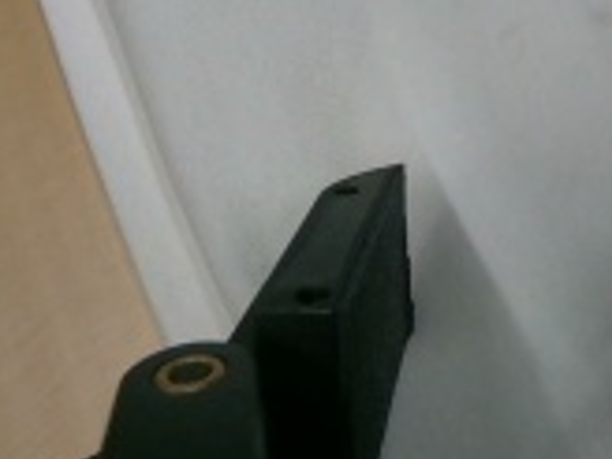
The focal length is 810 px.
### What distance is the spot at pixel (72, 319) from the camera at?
12.7 cm

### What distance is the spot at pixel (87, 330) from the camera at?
12.6 cm

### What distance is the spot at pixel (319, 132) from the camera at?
11.4 cm

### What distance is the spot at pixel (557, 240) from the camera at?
9.5 cm

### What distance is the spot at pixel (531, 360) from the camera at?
9.1 cm

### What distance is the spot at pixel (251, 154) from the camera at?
11.7 cm

